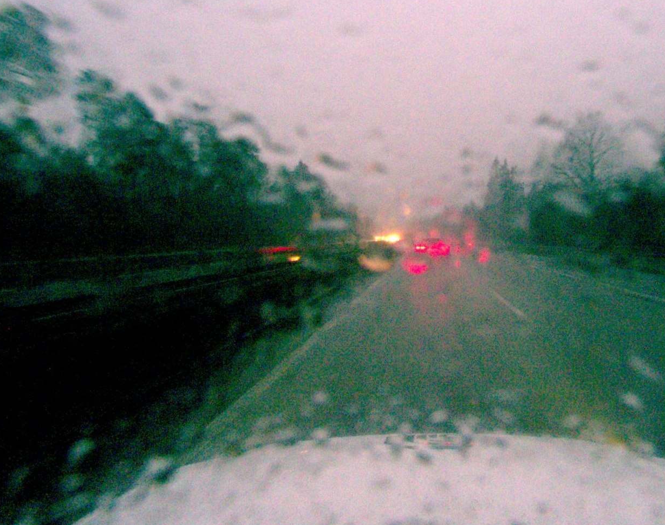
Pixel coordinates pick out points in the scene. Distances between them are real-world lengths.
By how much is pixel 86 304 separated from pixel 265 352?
2279 mm

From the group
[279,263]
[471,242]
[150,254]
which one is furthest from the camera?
[471,242]

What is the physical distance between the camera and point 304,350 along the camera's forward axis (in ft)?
24.5

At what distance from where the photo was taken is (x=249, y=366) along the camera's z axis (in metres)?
6.66

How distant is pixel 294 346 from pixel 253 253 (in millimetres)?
4588

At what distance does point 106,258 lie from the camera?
23.0ft

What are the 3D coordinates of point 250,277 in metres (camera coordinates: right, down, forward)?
(-1.60, 0.29, 11.28)

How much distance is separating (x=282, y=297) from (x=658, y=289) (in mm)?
14320

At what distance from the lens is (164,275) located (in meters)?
8.58

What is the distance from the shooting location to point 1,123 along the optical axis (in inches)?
1612

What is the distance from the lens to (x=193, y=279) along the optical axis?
9795 millimetres

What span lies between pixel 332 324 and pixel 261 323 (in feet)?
4.35

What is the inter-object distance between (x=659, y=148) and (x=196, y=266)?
1629 centimetres

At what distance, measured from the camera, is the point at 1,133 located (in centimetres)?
4055

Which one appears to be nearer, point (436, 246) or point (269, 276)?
point (269, 276)

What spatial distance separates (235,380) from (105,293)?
221 cm

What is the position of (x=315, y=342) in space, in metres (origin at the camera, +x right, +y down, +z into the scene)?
(-0.20, 1.14, 7.87)

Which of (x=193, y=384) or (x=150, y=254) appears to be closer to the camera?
(x=193, y=384)

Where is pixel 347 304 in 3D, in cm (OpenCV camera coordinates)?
(42, 94, 1211)

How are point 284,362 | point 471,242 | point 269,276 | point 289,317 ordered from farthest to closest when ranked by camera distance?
1. point 471,242
2. point 269,276
3. point 289,317
4. point 284,362

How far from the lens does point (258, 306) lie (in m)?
9.94

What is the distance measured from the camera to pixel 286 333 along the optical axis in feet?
29.5

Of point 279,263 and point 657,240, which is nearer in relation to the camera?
point 279,263
